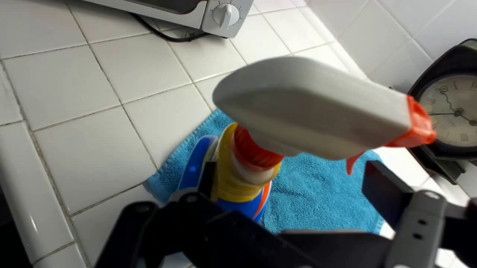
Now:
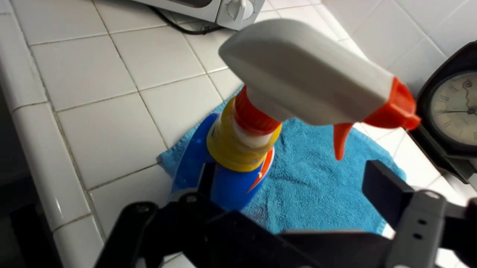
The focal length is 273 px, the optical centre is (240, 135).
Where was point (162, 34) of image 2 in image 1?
[145, 42]
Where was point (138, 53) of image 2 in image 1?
[120, 64]
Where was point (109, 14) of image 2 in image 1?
[87, 23]
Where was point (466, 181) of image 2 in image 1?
[455, 181]
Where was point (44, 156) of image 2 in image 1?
[21, 182]
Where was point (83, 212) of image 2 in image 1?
[65, 241]
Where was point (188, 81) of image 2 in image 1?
[174, 92]
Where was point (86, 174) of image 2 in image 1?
[68, 198]
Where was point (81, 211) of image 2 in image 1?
[63, 239]
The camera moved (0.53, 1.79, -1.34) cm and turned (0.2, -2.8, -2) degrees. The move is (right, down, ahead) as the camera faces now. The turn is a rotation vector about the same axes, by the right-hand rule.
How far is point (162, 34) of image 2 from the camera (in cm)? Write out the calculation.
Match in image 1: (145, 42)
Lens distortion: small
Without the rotation = (145, 42) rotated by (-0.2, 2.8, 2) degrees = (163, 41)
Disparity in y = 41 - 34 = 7 px, too small to triangulate
Estimated depth ≈ 44.5 cm
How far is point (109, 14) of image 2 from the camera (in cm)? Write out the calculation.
Match in image 1: (87, 23)
Lens distortion: small
Without the rotation = (87, 23) rotated by (-0.2, 2.8, 2) degrees = (108, 22)
Disparity in y = 22 - 14 = 8 px, too small to triangulate
Estimated depth ≈ 42.8 cm
